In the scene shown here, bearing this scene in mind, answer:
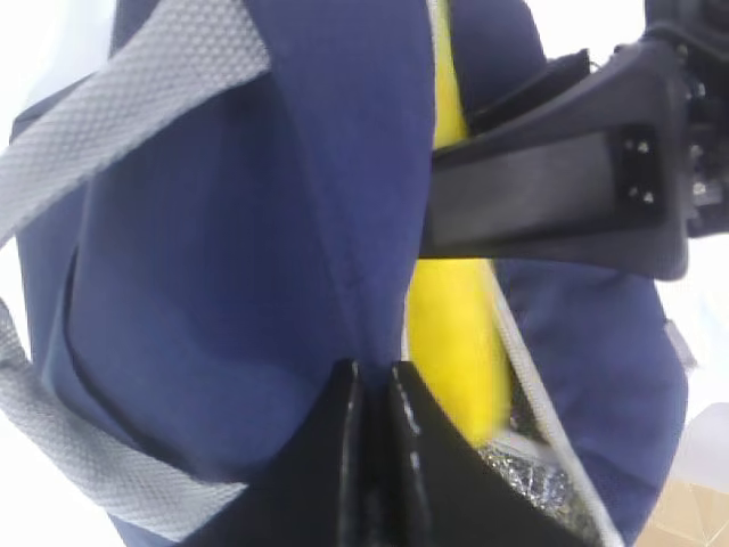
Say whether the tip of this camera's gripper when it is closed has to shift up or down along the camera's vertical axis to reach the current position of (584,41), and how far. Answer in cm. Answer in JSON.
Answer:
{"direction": "up", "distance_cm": 19.7}

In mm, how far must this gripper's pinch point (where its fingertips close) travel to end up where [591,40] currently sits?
417

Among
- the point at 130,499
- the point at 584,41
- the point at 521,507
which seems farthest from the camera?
the point at 584,41

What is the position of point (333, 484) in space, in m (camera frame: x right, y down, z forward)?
(-0.004, 0.030, 0.073)

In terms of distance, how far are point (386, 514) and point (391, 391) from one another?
0.84 inches

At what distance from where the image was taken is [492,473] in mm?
77

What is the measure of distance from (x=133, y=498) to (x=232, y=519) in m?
0.079

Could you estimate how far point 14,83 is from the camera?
257mm

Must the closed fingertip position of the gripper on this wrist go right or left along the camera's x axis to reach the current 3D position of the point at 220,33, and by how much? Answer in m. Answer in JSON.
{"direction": "left", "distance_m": 0.028}

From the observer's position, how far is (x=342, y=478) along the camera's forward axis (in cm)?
7.6

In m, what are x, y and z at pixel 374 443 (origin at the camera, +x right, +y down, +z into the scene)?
(0.002, 0.035, 0.105)

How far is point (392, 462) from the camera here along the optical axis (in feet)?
0.332

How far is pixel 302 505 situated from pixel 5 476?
0.237 metres

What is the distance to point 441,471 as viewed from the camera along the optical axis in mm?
77

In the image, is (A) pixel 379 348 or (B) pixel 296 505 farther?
(A) pixel 379 348

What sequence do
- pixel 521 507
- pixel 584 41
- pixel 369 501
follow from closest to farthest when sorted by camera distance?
pixel 521 507
pixel 369 501
pixel 584 41

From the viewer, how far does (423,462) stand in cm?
7.9

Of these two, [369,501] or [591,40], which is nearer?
[369,501]

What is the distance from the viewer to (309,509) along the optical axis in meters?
0.067

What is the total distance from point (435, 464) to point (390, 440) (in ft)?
0.087

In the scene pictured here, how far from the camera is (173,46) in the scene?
0.101 meters

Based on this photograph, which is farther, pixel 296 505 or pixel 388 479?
pixel 388 479

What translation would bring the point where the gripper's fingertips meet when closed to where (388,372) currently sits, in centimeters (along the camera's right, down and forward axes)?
(0.3, -0.9, -1.1)

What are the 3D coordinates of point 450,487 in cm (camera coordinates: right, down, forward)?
(1.1, 3.0, 7.3)

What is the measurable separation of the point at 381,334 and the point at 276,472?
0.040 metres

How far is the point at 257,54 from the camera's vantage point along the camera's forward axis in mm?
104
